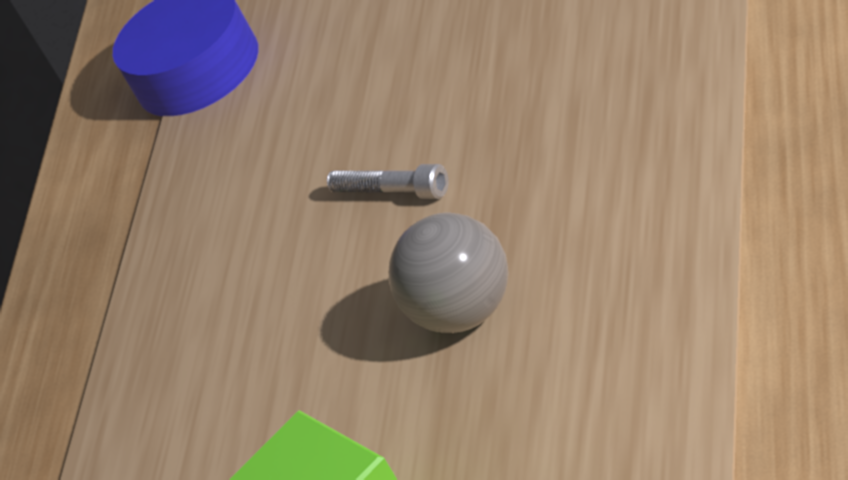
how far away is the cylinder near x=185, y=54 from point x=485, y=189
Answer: I get 15.9 cm.
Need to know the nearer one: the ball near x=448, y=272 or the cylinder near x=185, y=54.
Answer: Going with the ball.
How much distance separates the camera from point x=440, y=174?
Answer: 88.3 cm.
